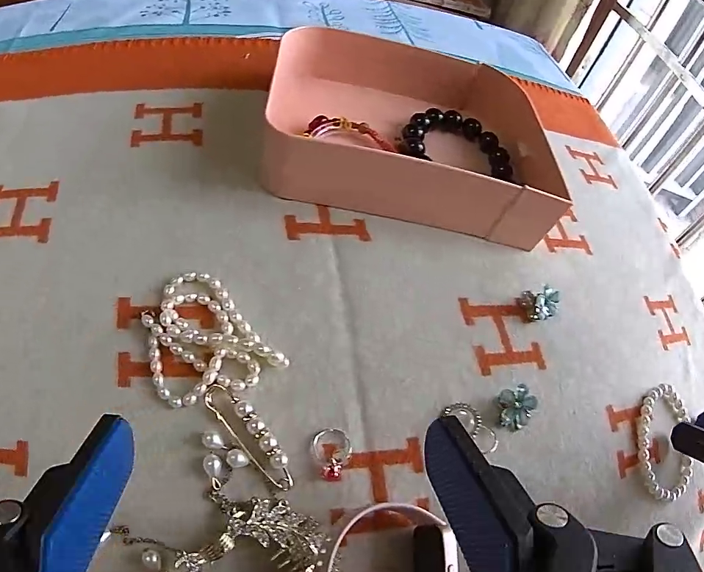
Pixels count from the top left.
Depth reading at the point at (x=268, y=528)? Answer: 16 centimeters.
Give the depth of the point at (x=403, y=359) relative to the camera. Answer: 21 centimeters.
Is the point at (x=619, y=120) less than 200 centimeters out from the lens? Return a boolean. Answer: True
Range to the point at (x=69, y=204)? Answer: 21 centimeters.
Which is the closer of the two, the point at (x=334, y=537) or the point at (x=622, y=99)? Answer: The point at (x=334, y=537).
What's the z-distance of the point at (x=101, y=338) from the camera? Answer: 18 centimeters.
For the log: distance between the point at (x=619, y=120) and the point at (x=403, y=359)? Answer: 92 centimeters.
